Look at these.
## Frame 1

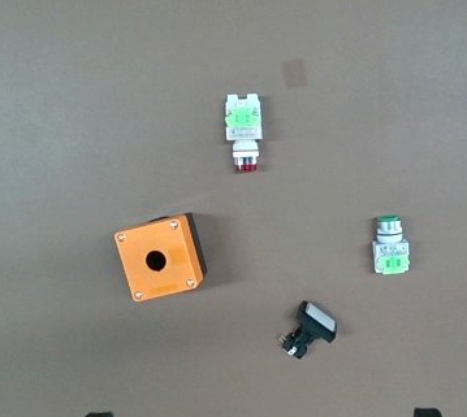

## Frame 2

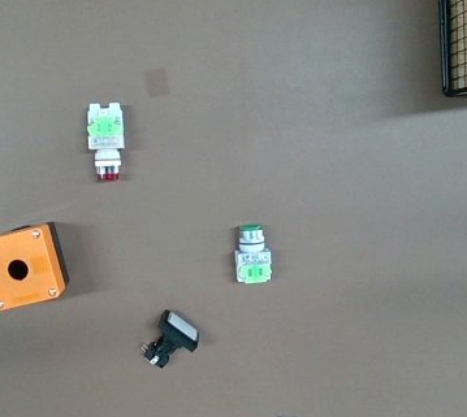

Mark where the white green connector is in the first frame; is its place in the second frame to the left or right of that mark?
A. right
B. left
B
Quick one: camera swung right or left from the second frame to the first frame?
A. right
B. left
B
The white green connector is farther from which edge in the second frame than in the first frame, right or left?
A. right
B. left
A
